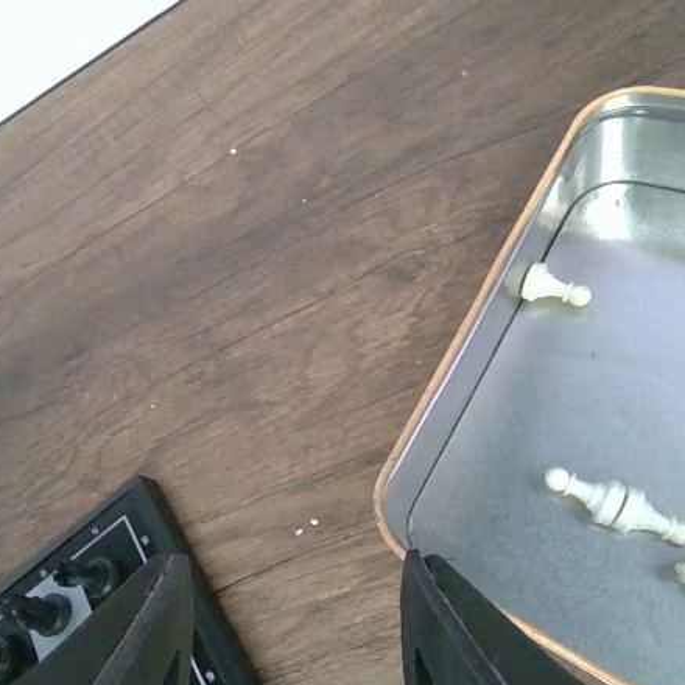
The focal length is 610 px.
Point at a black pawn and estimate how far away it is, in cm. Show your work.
Position in the image: (44, 615)
Endpoints: (0, 614), (70, 614)
Size in pixels = 70 - 0 = 70 px
Real size ≈ 2.9 cm
Depth = focal length · real size / size in pixels = 610 · 2.9 / 70 = 25.3 cm
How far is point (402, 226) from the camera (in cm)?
29.5
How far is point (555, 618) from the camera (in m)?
0.207
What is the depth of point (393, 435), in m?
0.257
